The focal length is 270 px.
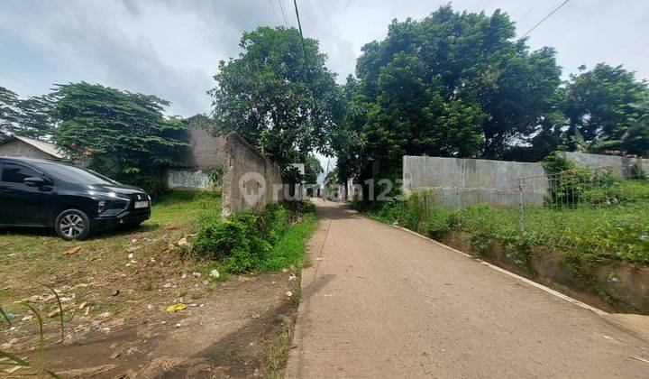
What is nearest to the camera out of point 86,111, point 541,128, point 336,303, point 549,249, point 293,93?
point 336,303

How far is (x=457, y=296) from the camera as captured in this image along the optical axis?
12.1 feet

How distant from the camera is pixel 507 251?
16.1ft

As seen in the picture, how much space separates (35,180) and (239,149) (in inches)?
136

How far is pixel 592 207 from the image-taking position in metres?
4.23

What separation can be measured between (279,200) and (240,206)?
6465mm

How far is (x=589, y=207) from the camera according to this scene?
424cm

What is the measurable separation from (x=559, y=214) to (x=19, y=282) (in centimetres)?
791

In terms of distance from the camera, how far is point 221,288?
3.75 metres

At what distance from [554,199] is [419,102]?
944 centimetres

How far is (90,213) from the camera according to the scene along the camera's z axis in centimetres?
470

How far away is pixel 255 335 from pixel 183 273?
193 centimetres

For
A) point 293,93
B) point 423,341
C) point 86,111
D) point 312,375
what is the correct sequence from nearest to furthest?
point 312,375, point 423,341, point 293,93, point 86,111

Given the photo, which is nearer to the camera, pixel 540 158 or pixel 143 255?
pixel 143 255

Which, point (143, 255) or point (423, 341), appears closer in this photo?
point (423, 341)

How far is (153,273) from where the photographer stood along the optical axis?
3.88 meters

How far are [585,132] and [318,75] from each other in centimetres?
1860

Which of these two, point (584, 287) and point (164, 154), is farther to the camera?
point (164, 154)

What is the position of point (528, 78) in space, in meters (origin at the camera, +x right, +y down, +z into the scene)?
(11.27, -6.09, 14.73)

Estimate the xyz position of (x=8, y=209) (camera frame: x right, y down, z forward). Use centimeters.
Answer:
(-559, 36, 473)

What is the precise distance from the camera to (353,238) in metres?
7.87

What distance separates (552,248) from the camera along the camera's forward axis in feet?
13.5

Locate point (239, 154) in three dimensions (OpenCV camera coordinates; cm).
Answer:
(-170, -69, 533)
